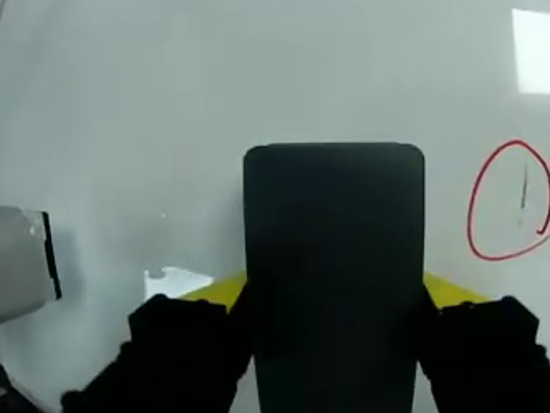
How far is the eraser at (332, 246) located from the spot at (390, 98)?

7.6cm

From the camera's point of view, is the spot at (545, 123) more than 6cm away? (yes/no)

Yes

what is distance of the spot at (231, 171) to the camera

15.7cm

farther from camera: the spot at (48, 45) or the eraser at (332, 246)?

The spot at (48, 45)

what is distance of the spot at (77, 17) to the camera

18.8cm

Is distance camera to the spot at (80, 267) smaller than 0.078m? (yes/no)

No

